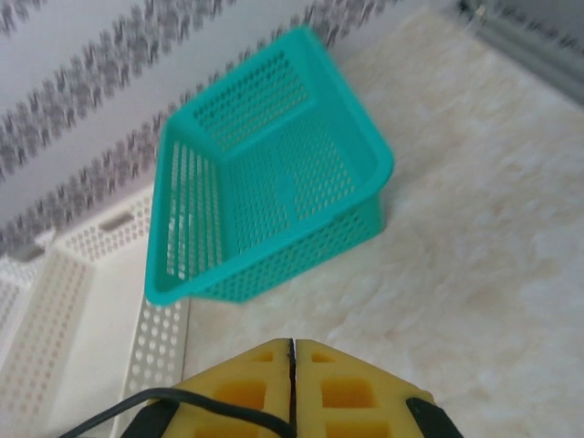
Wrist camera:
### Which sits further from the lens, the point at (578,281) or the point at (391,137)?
the point at (391,137)

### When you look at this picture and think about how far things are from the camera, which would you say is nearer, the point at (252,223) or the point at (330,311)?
the point at (330,311)

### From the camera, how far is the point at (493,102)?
around 39 cm

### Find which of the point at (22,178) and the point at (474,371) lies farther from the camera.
the point at (22,178)

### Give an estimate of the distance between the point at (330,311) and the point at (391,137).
around 23 cm

